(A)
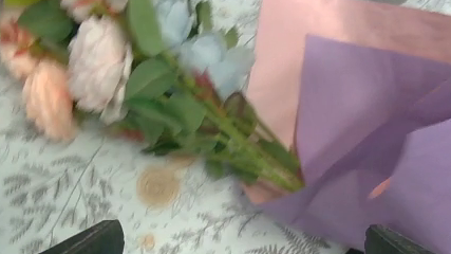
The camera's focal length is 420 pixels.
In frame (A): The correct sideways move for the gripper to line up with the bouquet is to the left.
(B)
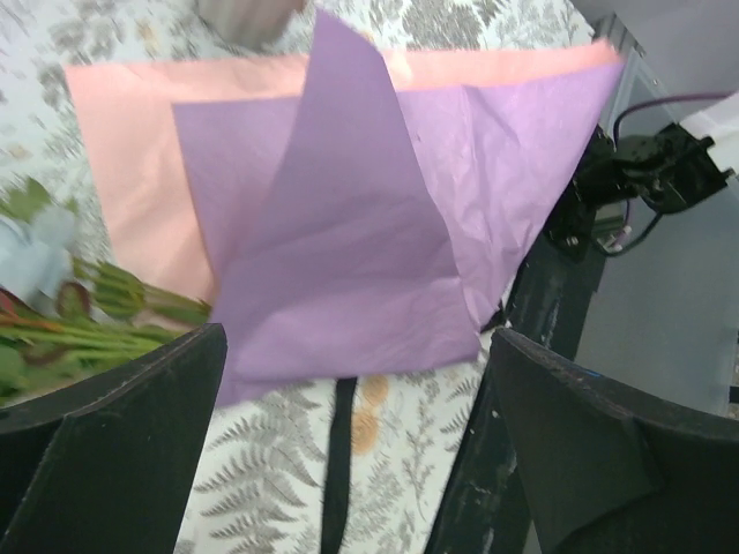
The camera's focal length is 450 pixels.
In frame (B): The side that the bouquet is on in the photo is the left.
